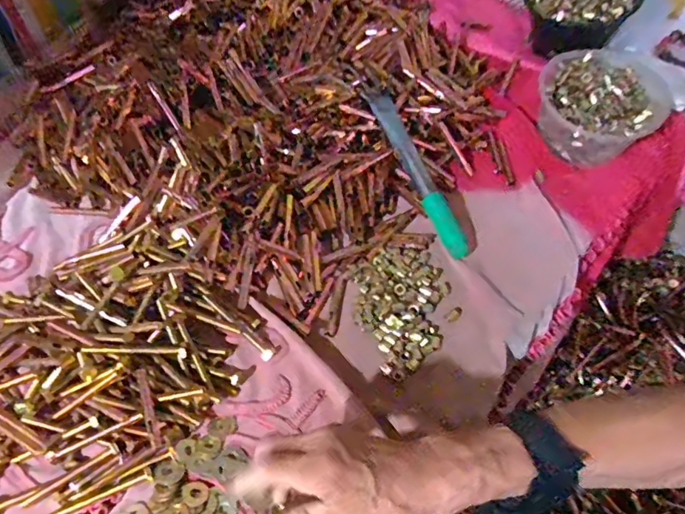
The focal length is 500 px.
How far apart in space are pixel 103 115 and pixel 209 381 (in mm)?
494

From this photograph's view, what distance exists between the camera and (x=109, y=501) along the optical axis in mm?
452

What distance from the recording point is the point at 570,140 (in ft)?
2.311

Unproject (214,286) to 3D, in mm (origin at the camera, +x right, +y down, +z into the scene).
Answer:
(-151, 37, 582)

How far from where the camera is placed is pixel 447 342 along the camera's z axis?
0.564 metres

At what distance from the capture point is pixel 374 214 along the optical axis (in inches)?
26.30

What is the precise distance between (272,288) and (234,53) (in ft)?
1.424

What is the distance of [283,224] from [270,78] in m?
0.291

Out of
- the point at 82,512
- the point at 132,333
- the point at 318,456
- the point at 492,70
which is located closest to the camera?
the point at 318,456

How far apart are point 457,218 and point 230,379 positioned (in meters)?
0.351

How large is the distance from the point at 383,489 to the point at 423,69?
648mm

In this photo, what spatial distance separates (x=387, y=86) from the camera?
754 millimetres

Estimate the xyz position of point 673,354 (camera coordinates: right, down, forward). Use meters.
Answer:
(0.610, 0.186, 0.947)

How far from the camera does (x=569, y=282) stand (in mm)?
638

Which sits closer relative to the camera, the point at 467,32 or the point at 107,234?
the point at 107,234

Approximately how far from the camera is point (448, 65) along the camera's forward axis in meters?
0.840

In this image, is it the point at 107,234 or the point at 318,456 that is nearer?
the point at 318,456

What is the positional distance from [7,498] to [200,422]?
0.200 meters

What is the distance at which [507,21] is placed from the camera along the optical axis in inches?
37.52

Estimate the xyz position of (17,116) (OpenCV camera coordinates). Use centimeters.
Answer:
(-54.1, -22.8, 84.9)

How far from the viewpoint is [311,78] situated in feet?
2.634

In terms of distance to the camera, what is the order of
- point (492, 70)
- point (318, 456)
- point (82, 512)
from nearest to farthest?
point (318, 456), point (82, 512), point (492, 70)

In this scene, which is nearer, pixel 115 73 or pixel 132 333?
pixel 132 333
